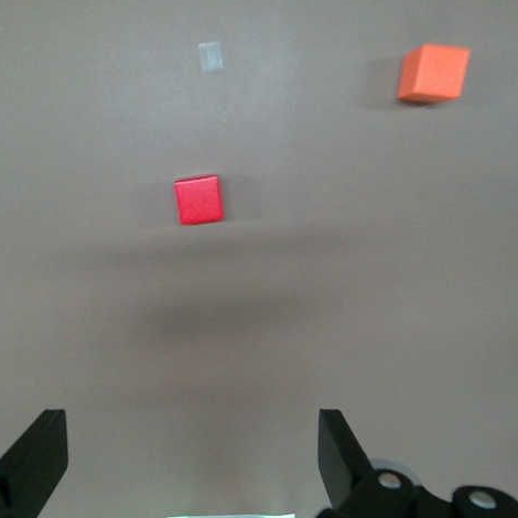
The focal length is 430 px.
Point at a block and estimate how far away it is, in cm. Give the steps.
Position in the image: (433, 71)
Edge pixels: (402, 69), (464, 77)
Apparent size = √((464 − 402)² + (77 − 69)²) = 63 px
True size ≈ 6.4 cm
Depth = focal length × true size / apparent size = 430 × 6.4 / 63 = 43.7 cm
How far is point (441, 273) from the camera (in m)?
0.548
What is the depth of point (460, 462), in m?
0.623
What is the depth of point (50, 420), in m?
0.139
